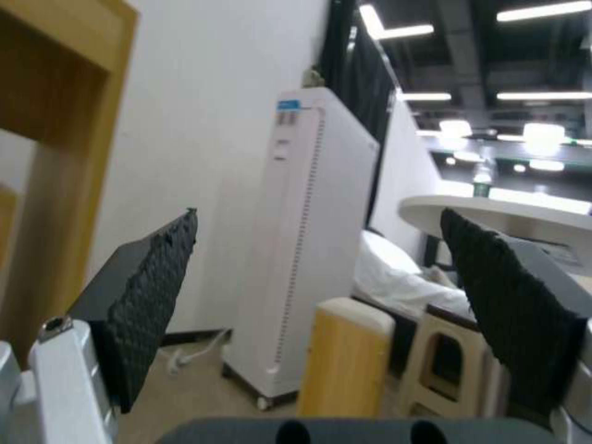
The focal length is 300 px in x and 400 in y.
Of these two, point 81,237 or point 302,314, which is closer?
point 81,237

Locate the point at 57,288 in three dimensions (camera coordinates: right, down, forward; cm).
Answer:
(-46.0, 9.6, 57.3)

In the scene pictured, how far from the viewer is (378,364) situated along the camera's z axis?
0.971 meters

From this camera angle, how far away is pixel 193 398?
1216 mm

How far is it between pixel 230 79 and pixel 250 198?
0.570 metres

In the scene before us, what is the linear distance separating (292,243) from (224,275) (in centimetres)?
70.4

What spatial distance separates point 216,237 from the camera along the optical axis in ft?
5.960

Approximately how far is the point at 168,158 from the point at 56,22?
1094 mm

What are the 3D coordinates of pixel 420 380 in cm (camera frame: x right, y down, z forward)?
(75.6, 72.5, 182.1)

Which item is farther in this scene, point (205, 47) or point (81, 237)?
point (205, 47)

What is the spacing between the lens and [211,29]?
66.05 inches

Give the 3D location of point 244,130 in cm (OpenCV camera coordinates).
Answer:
(-33.3, -43.9, 191.9)

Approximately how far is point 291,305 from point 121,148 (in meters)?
0.948

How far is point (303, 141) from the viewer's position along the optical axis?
1.420 meters

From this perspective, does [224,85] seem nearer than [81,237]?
No

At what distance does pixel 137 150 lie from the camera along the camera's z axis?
56.09 inches

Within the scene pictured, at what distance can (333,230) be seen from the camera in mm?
1579

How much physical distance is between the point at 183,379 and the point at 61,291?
2.845 feet

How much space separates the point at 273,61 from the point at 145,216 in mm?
1166

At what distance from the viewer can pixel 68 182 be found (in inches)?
24.36

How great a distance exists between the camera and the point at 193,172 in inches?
65.38
